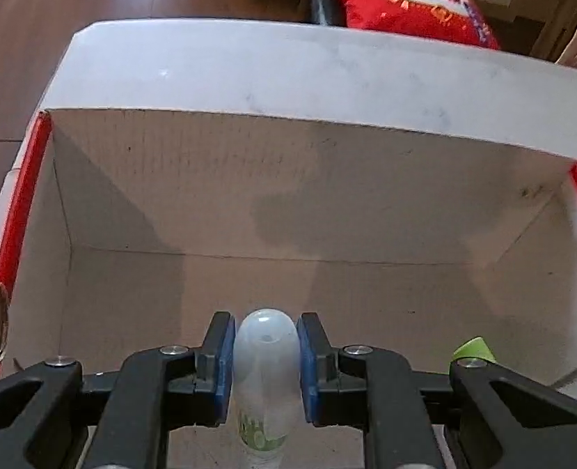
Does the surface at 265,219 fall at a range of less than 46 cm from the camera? yes
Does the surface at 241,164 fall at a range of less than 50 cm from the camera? yes
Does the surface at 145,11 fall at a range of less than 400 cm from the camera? yes
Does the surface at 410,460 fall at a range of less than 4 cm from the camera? no
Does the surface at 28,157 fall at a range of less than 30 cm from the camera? yes
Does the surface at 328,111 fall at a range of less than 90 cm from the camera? yes
